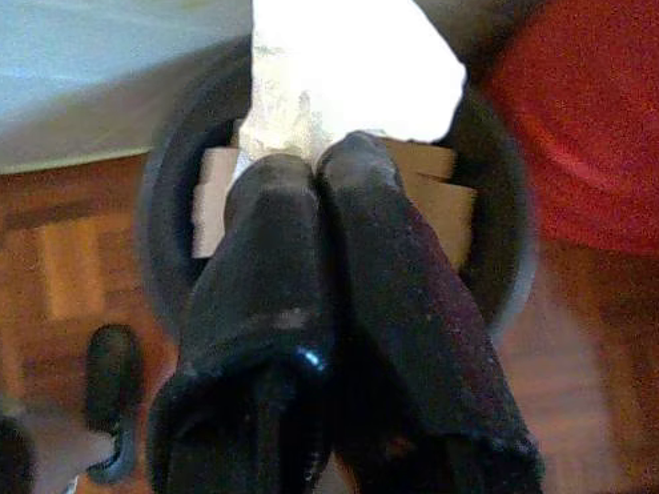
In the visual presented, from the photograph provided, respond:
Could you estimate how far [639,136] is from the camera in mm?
376

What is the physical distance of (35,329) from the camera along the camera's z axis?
666 millimetres

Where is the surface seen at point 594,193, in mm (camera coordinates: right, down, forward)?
(223, -45, 464)

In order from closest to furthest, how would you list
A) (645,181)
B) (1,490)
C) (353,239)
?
1. (353,239)
2. (1,490)
3. (645,181)

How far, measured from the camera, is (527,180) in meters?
0.42

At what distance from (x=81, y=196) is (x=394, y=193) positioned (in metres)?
0.68

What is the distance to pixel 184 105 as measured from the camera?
0.38 m

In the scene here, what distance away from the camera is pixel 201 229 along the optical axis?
0.43 meters

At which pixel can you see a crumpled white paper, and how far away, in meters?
(349,41), 0.111 meters

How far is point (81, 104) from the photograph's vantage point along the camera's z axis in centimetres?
47.4

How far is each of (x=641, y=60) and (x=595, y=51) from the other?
0.03m

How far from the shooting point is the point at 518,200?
426 mm

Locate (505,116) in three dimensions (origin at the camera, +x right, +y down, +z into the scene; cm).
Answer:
(14.8, -11.1, 46.0)

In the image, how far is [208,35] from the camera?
0.40m

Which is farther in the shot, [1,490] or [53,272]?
[53,272]

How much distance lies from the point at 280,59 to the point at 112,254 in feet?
2.03

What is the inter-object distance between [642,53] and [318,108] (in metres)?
0.30
